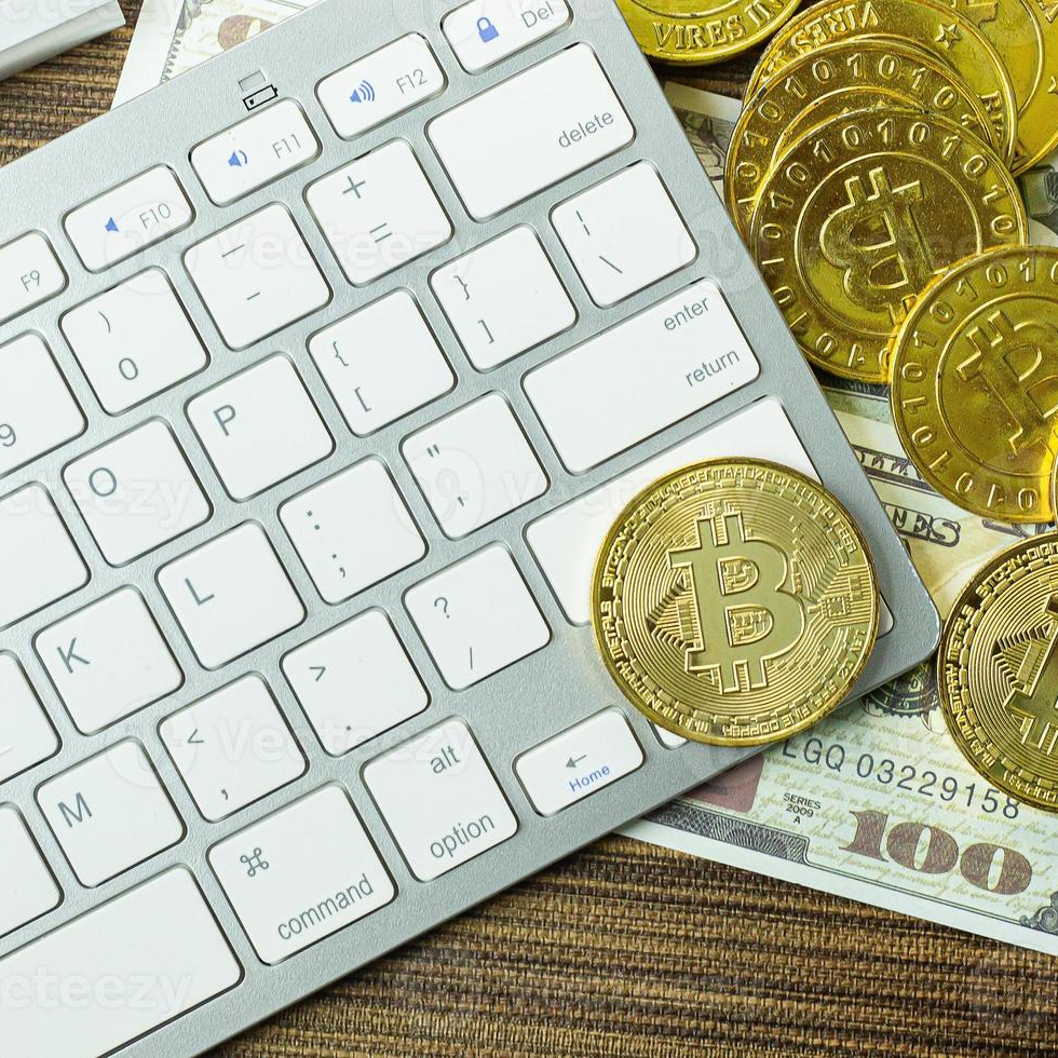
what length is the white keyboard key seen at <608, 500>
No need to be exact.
0.04 m.
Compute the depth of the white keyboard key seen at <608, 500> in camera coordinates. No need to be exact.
0.22 m.
